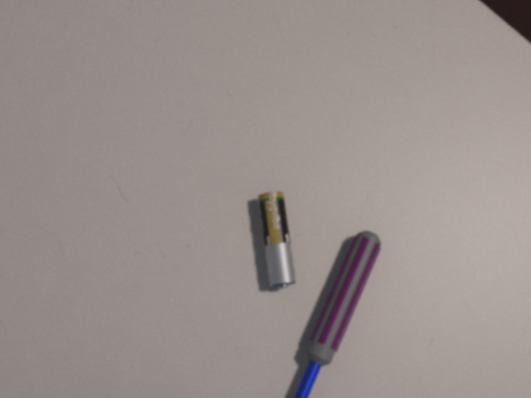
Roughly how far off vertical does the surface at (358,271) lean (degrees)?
83°.
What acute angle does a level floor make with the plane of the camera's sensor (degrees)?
15°.
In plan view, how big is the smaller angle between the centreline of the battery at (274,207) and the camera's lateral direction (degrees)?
82°.
